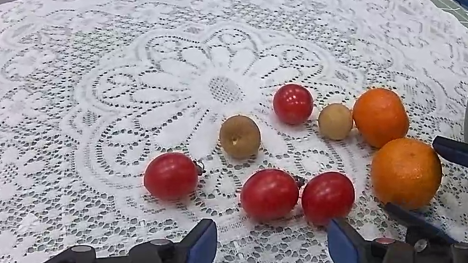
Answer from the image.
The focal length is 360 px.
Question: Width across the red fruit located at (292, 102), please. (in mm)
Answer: 29 millimetres.

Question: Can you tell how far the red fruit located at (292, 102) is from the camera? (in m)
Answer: 0.257 metres.

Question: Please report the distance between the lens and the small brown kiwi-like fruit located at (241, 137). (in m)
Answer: 0.227 metres.

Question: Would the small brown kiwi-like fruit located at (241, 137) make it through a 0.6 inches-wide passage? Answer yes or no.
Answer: No.

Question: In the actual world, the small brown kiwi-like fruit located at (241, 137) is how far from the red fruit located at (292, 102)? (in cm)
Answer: 5.2 centimetres.

